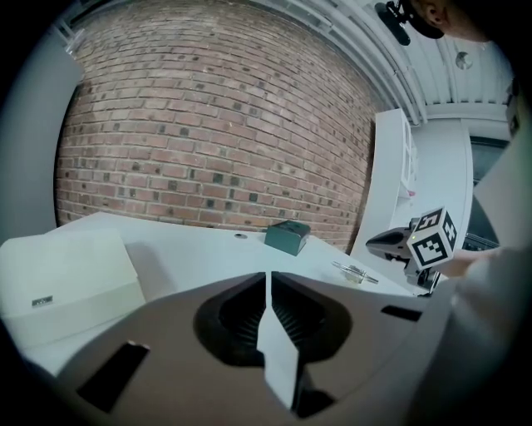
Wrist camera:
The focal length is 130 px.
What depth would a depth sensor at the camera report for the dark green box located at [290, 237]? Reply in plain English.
Depth: 452 millimetres.
